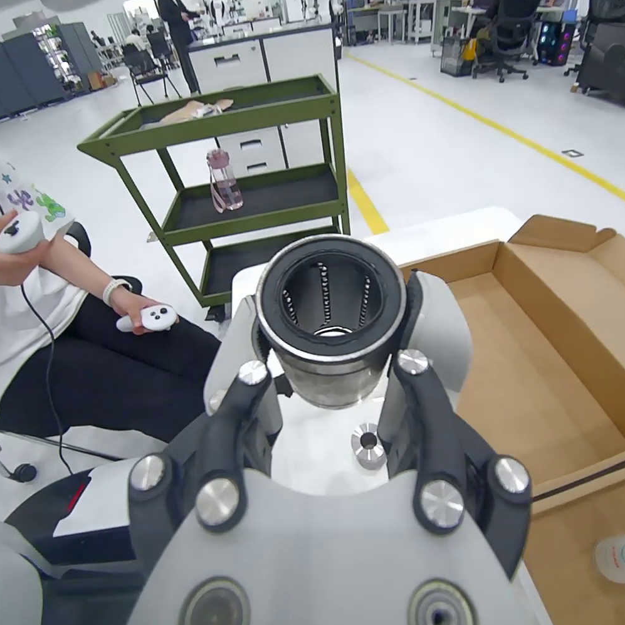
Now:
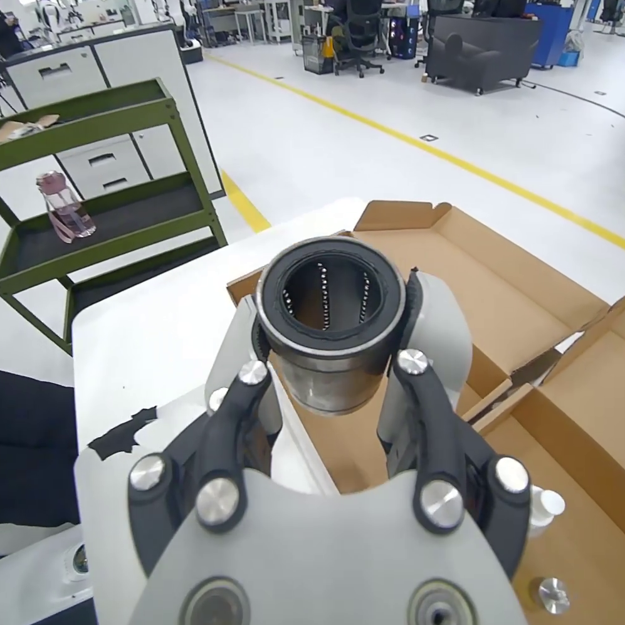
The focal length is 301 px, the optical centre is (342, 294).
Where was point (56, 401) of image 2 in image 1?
[199, 340]
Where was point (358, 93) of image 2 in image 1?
[496, 98]
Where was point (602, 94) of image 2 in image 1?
out of view
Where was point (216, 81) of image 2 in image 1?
[352, 78]
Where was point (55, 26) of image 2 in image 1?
[220, 19]
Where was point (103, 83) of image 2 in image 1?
[264, 74]
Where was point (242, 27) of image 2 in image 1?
[383, 26]
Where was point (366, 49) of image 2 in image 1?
[511, 53]
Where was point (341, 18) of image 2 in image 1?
[491, 20]
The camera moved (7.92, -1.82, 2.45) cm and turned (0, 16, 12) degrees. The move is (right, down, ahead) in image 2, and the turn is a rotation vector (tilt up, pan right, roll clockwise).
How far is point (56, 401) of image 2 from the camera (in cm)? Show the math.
Match in image 1: (199, 340)
Lens distortion: too large to triangulate
Depth by eye: about 57.6 cm
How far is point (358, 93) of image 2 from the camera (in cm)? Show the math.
Match in image 1: (496, 98)
Lens distortion: too large to triangulate
Depth by eye: about 311.0 cm
